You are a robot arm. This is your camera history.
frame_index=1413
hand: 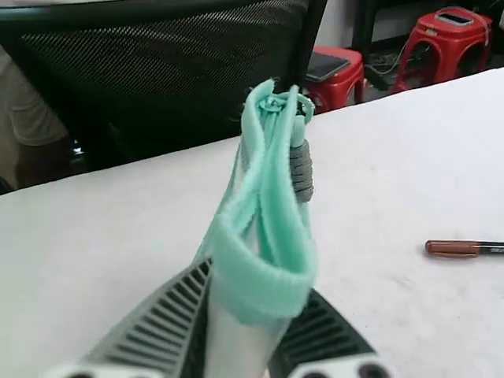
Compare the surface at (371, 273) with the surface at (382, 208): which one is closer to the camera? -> The surface at (371, 273)
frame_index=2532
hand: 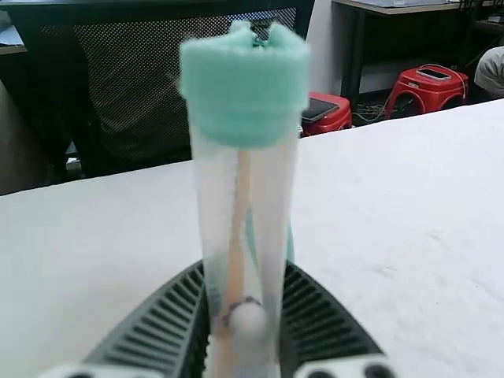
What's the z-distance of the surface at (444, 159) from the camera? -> Approximately 436 mm
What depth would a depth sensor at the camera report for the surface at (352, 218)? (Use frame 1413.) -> Approximately 325 mm
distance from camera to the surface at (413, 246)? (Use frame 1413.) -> Approximately 298 mm
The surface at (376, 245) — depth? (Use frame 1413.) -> Approximately 303 mm
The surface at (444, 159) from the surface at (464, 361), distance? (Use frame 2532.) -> Approximately 268 mm
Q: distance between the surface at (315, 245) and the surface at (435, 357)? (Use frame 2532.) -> Approximately 134 mm
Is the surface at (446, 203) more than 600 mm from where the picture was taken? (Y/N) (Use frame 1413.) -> N
